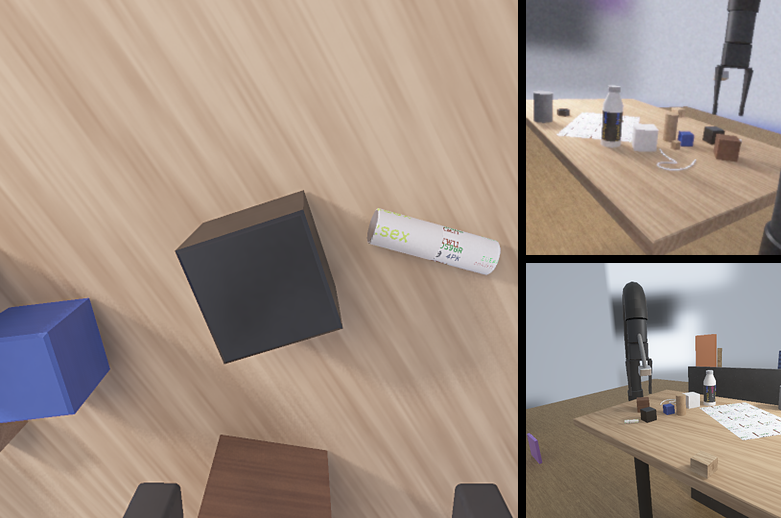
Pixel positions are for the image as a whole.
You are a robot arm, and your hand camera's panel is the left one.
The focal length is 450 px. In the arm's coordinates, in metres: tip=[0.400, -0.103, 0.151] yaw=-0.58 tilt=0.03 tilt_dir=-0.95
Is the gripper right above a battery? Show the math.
Battery: pixel (433, 242)
Going straight down, the gripper lands at: (312, 330)
Offset right in the image ≈ 0.046 m
Offset up in the image ≈ 0.043 m
Image right, in the arm's axes = (cos(yaw), sin(yaw)) = (cos(-0.58), sin(-0.58)) = (0.836, -0.548)
Image up, in the arm's axes = (-sin(yaw), cos(yaw)) = (0.548, 0.836)
Move = offset right * image right + offset up * image up = 0.046 * (0.836, -0.548) + 0.043 * (0.548, 0.836) = (0.062, 0.011) m
New position = tip + move = (0.400, -0.103) + (0.062, 0.011) = (0.462, -0.092) m
Length of the move = sqrt(0.062^2 + 0.011^2) = 0.063 m
Lined up (within 0.02 m)? 0.063 >= 0.02, so no
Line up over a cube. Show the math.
Cube: pixel (261, 278)
Going straight down, the gripper lands at: (312, 330)
Offset right in the image ≈ -0.016 m
Offset up in the image ≈ 0.040 m
Image right, in the arm's axes = (cos(yaw), sin(yaw)) = (cos(-0.58), sin(-0.58)) = (0.836, -0.548)
Image up, in the arm's axes = (-sin(yaw), cos(yaw)) = (0.548, 0.836)
Move = offset right * image right + offset up * image up = -0.016 * (0.836, -0.548) + 0.040 * (0.548, 0.836) = (0.009, 0.042) m
New position = tip + move = (0.400, -0.103) + (0.009, 0.042) = (0.409, -0.061) m
Length of the move = sqrt(0.009^2 + 0.042^2) = 0.043 m
Already lined up (within 0.02 m)? 0.043 >= 0.02, so no
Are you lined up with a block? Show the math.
Block: pixel (36, 361)
Going straight down, the gripper lands at: (312, 330)
Offset right in the image ≈ -0.098 m
Offset up in the image ≈ 0.007 m (measured parallel to the ground, though from here the point appears below the landing spot)
Image right, in the arm's axes = (cos(yaw), sin(yaw)) = (cos(-0.58), sin(-0.58)) = (0.836, -0.548)
Image up, in the arm's axes = (-sin(yaw), cos(yaw)) = (0.548, 0.836)
Move = offset right * image right + offset up * image up = -0.098 * (0.836, -0.548) + 0.007 * (0.548, 0.836) = (-0.078, 0.060) m
New position = tip + move = (0.400, -0.103) + (-0.078, 0.060) = (0.322, -0.043) m
Length of the move = sqrt((-0.078)^2 + 0.060^2) = 0.098 m
Lined up (within 0.02 m)? 0.098 >= 0.02, so no
